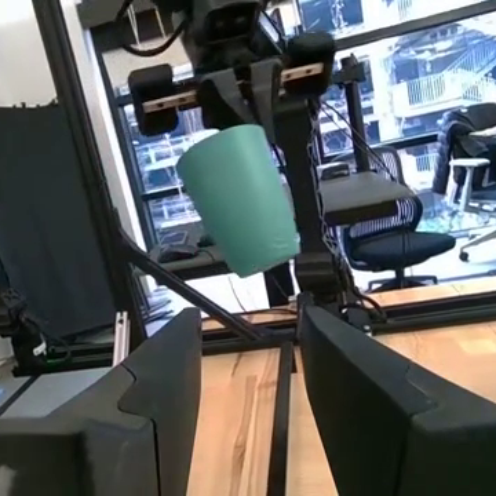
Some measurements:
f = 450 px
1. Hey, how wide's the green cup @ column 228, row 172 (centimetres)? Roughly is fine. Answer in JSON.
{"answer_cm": 7}
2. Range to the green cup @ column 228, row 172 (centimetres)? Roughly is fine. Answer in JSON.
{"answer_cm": 33}
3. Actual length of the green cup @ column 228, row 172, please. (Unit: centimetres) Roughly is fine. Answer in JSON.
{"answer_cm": 11}
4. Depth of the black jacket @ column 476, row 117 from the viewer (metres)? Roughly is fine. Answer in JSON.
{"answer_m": 3.10}
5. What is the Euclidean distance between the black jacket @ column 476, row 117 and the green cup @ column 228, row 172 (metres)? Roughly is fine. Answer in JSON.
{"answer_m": 3.42}
